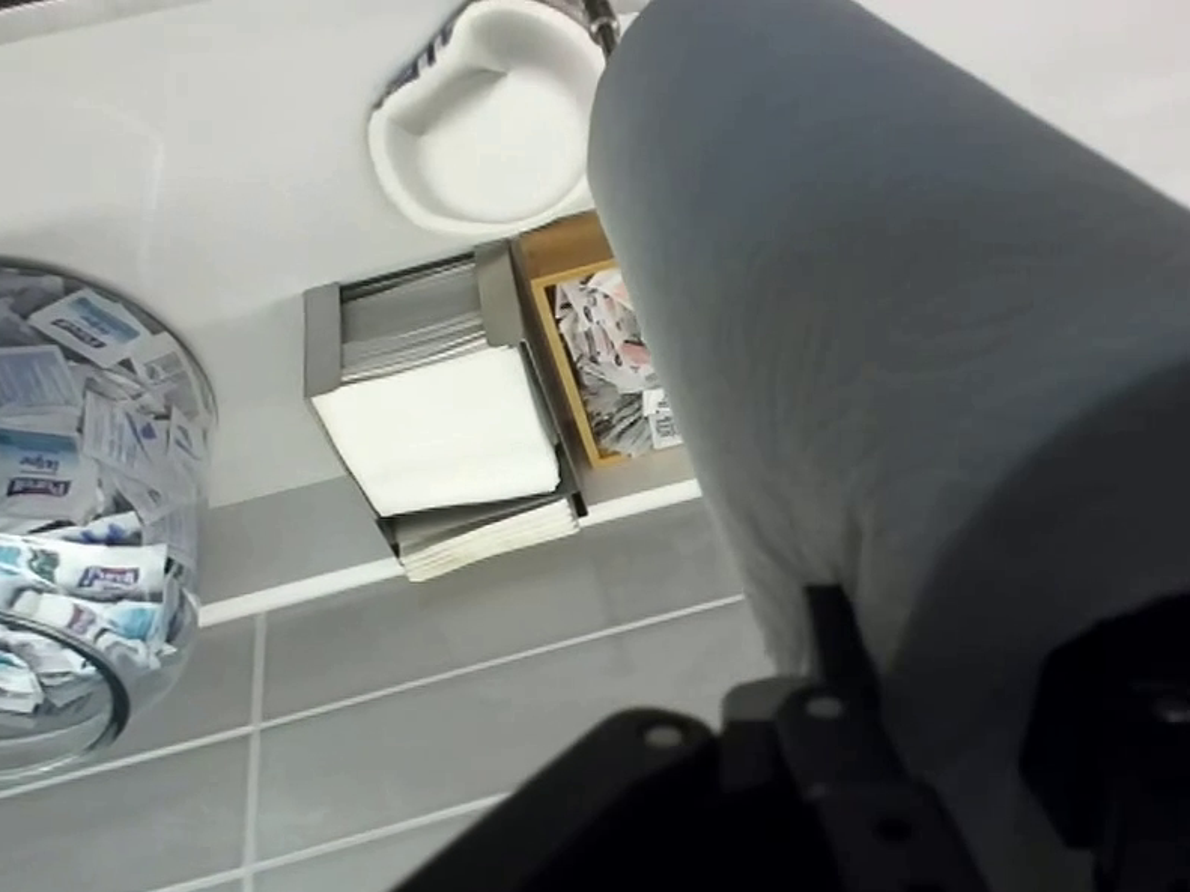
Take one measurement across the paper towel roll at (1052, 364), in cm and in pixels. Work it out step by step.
True size ≈ 7.4 cm
Opposite edges: (872, 652), (1158, 196)
Size in the image = √((1158 - 872)² + (652 - 196)²) = 538 px
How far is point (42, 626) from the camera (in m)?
0.595
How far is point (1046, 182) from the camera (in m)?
0.157
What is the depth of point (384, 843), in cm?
67.3
